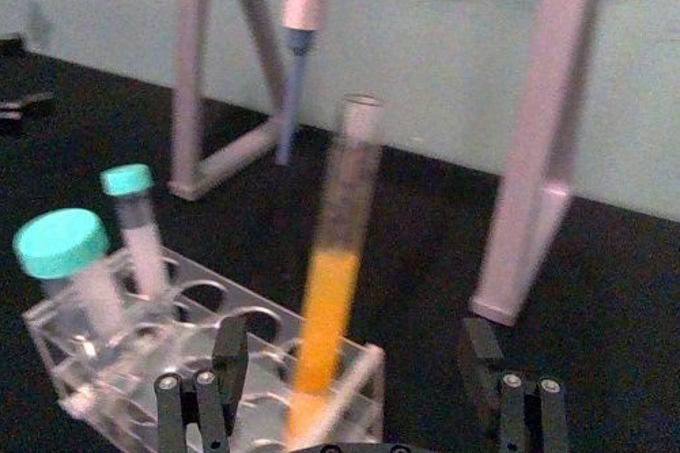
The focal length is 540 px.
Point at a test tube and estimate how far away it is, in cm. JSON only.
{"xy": [125, 184], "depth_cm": 27.3}
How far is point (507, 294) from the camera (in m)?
0.336
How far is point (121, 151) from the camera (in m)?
0.556
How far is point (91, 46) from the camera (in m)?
0.772
